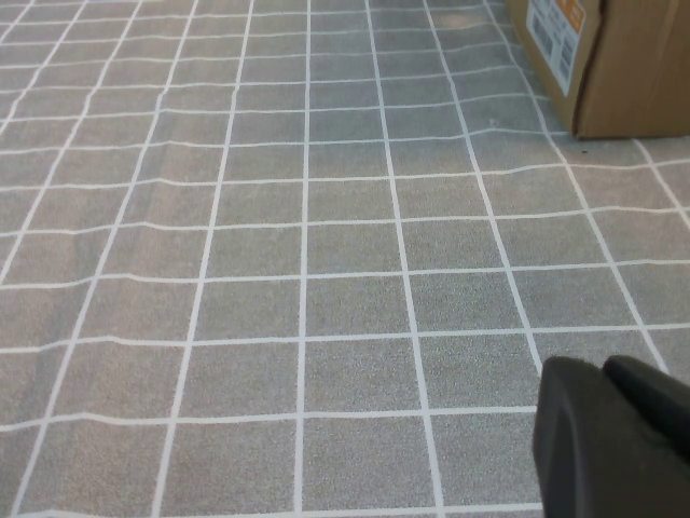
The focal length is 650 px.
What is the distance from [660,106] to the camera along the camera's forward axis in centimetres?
37.0

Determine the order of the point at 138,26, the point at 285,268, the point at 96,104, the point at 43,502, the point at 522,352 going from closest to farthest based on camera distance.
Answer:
1. the point at 43,502
2. the point at 522,352
3. the point at 285,268
4. the point at 96,104
5. the point at 138,26

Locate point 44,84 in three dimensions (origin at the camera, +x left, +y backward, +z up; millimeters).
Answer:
(204, -454, 130)

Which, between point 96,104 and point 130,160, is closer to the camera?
point 130,160

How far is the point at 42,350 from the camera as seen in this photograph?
28.1cm

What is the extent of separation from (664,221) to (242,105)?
0.261m

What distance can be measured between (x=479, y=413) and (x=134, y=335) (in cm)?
14.9

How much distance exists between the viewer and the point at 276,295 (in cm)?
30.0

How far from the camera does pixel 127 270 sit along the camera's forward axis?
1.034ft

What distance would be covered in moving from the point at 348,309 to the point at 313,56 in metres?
0.254

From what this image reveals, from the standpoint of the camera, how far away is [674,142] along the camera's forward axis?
0.382m

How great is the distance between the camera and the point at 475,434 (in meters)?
0.244

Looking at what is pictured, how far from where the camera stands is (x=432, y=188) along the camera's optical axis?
1.171ft

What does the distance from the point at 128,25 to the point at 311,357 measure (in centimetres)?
37.6

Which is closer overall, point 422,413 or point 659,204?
point 422,413

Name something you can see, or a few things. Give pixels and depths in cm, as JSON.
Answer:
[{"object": "printed label", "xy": [560, 32], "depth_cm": 39.9}, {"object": "shoe box", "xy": [615, 76], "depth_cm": 35.7}]

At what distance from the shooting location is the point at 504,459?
0.776ft

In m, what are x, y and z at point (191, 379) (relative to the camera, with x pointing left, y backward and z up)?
(0.061, -0.267, -0.043)
